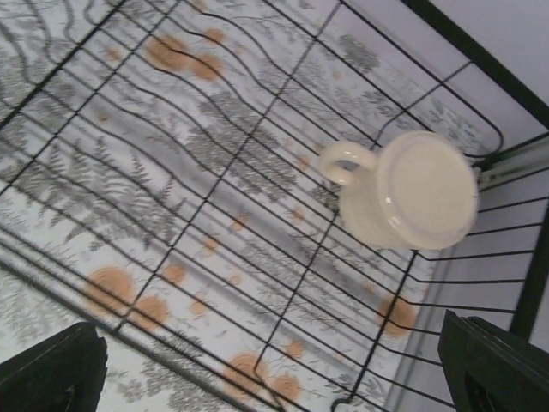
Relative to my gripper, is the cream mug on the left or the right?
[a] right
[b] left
a
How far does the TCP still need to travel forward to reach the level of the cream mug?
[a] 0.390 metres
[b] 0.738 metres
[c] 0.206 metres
c
